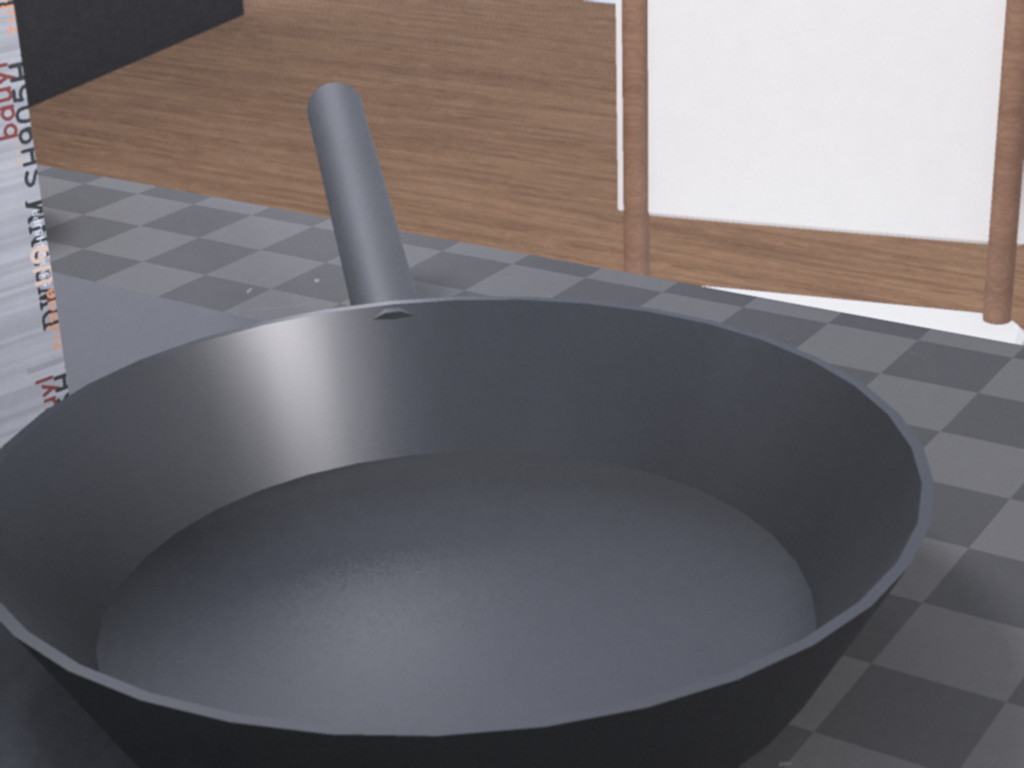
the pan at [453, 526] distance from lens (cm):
51.7
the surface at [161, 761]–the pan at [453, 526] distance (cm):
14.1
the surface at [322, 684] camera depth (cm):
44.3
